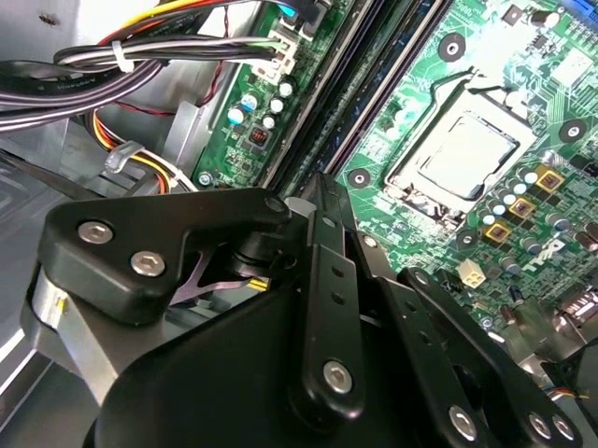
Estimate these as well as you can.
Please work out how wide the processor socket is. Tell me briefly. I'd put it at 5.2 cm.
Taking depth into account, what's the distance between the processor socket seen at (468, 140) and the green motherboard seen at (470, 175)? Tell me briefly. It comes to 1.9 cm.
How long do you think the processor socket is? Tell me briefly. That's around 7.3 cm.
